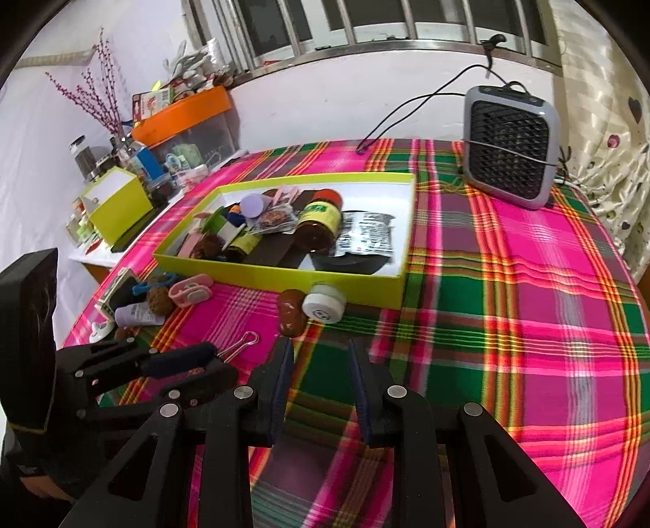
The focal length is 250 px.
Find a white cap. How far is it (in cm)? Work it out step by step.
Pixel: (319, 307)
Opposite edges: (304, 301), (342, 315)
Span in the image = sqrt((342 - 304)**2 + (315 - 301)**2) = 40 px
Physical span ~ 2.8 cm
Depth = focal length * physical span / span in the image = 250 * 2.8 / 40 = 17.5 cm
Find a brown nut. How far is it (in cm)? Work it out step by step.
Pixel: (289, 301)
Opposite edges: (290, 289), (294, 337)
Span in the image = sqrt((294 - 290)**2 + (337 - 289)**2) = 48 px
Physical span ~ 3.5 cm
Depth = focal length * physical span / span in the image = 250 * 3.5 / 48 = 18.2 cm
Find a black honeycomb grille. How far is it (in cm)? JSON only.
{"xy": [513, 129], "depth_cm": 16.7}
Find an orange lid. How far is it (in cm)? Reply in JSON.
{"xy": [195, 109], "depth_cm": 43.3}
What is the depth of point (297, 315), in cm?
17.1
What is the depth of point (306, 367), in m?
0.157
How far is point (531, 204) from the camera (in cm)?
20.0
